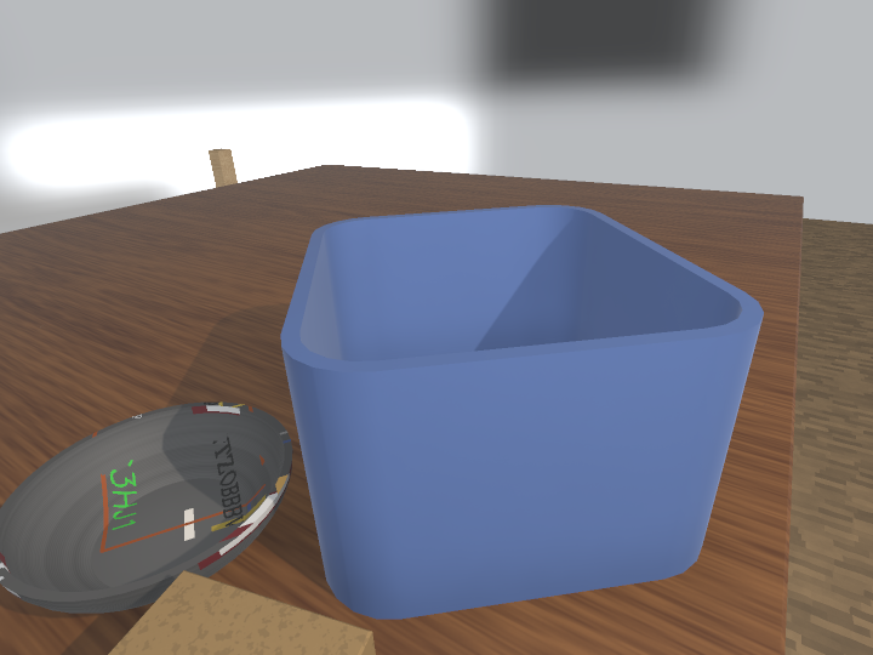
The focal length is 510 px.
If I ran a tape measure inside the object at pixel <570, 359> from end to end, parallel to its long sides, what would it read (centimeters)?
19.3
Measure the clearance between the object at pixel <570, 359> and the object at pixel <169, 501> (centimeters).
1.2
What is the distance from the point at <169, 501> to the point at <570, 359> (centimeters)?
22.7
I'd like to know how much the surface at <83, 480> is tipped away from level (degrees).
53
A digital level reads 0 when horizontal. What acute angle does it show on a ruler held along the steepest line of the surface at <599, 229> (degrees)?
90
